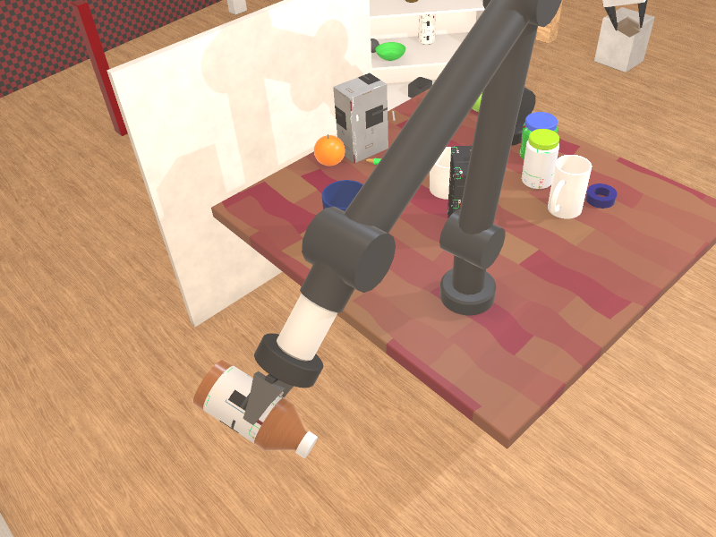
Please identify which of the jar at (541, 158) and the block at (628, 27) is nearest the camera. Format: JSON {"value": "jar"}
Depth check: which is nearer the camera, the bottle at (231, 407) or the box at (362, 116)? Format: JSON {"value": "bottle"}
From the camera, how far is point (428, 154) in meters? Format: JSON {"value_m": 0.80}
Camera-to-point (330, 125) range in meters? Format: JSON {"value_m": 2.01}
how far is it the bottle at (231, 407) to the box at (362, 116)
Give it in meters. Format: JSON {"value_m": 0.85}
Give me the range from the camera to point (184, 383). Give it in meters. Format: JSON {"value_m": 1.89}
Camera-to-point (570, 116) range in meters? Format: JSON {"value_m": 2.78}
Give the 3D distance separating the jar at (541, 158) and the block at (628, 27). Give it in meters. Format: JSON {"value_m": 0.48}
